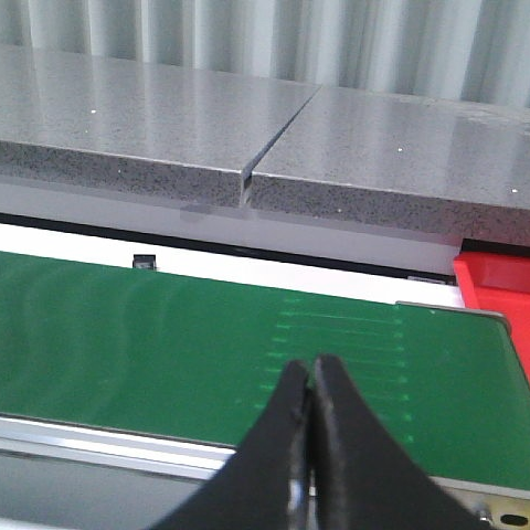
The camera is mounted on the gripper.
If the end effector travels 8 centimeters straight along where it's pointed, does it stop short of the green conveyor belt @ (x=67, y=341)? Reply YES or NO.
YES
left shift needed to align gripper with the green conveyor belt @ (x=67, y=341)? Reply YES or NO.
YES
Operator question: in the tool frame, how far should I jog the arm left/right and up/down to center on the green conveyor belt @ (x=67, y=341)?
left by 14.0 centimeters, then down by 8.4 centimeters
